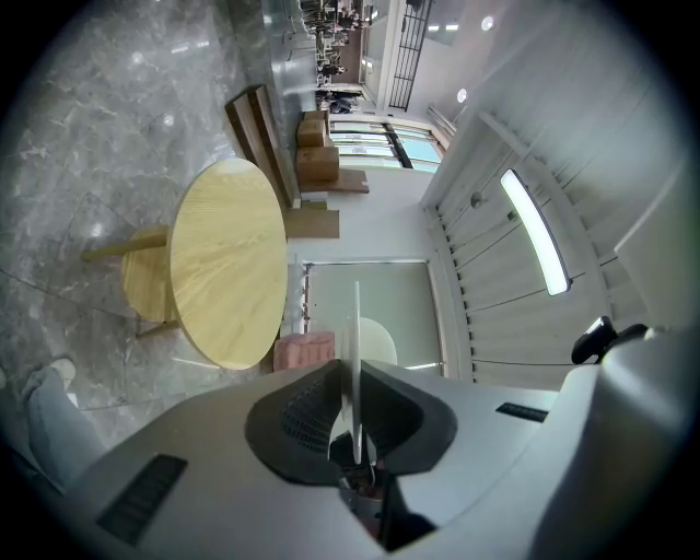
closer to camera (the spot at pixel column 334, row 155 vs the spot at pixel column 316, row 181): The spot at pixel column 334, row 155
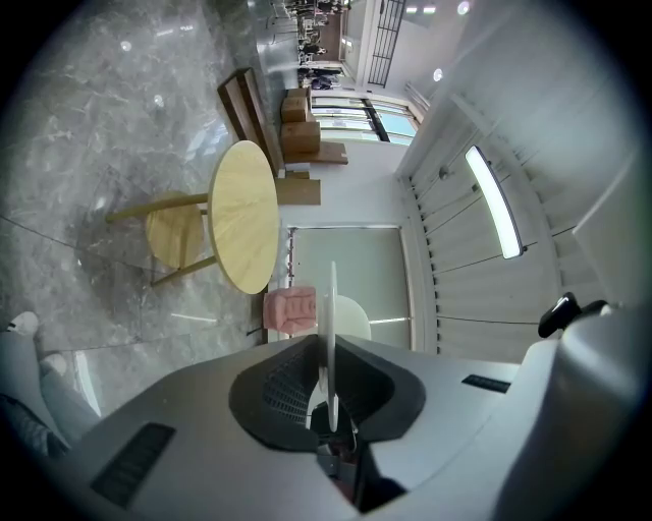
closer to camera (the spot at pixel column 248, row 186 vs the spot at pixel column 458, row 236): The spot at pixel column 248, row 186
